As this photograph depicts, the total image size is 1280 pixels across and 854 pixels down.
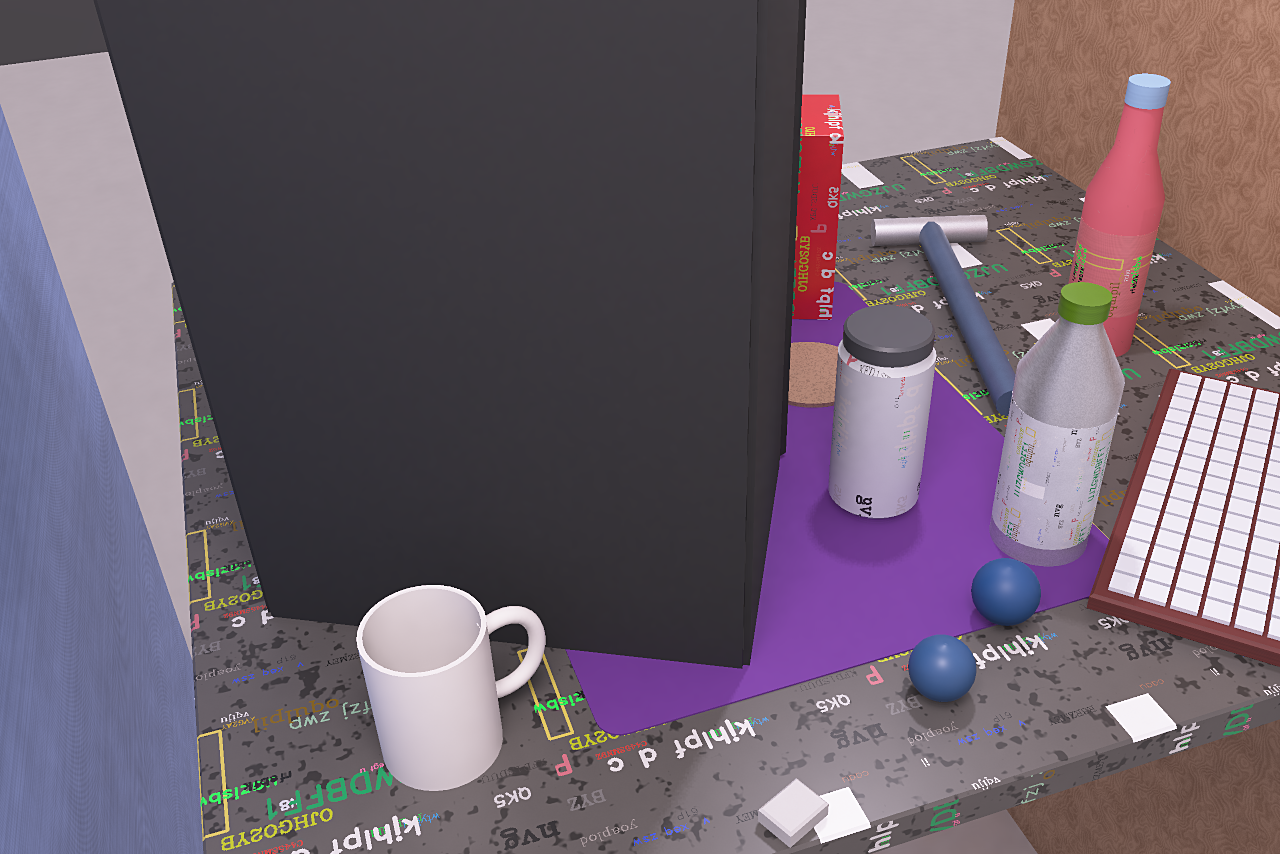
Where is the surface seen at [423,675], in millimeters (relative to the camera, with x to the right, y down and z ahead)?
(-114, 131, 647)

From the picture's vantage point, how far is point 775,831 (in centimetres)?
66.5

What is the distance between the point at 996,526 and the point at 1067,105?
0.654 metres

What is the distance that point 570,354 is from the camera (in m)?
0.654

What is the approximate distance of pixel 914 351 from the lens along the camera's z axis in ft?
2.619

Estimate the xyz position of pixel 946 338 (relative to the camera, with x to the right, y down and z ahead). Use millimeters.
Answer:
(269, -78, 1080)

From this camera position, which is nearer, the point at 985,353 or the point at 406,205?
the point at 406,205

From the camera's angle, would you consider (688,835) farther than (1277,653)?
No

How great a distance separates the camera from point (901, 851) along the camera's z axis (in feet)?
5.701

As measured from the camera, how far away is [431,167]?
0.604 meters

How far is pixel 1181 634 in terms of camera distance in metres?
0.776

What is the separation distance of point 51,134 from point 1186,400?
4025 millimetres

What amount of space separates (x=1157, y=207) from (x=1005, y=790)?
0.509m

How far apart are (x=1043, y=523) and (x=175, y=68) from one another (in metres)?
0.589

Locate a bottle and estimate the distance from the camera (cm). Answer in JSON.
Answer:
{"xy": [1125, 210], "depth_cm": 96.8}

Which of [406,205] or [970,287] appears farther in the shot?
[970,287]

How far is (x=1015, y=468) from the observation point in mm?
809

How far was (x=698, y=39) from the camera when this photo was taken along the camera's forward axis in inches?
21.41
